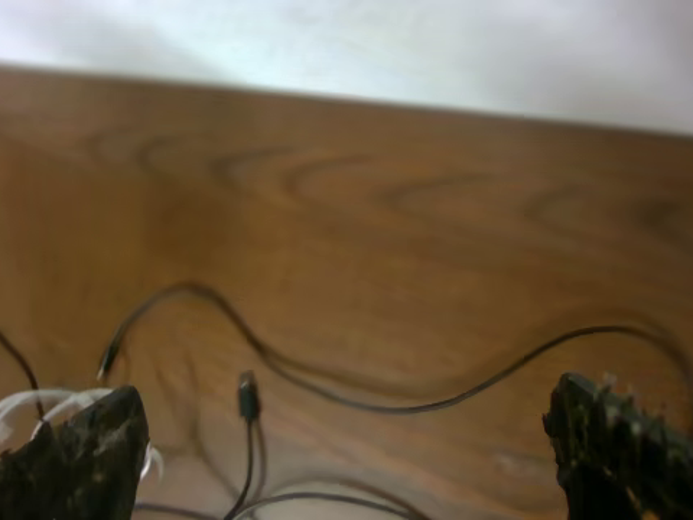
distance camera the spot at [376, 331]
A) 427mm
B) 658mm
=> A) 427mm
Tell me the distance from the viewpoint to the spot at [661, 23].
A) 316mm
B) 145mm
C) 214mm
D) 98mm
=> A) 316mm
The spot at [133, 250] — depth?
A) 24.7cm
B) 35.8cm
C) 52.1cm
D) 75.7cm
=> C) 52.1cm
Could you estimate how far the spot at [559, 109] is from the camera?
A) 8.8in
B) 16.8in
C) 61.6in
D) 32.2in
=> B) 16.8in
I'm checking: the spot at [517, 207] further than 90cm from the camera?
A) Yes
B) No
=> B) No
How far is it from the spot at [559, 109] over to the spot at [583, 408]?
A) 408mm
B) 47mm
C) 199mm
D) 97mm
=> A) 408mm
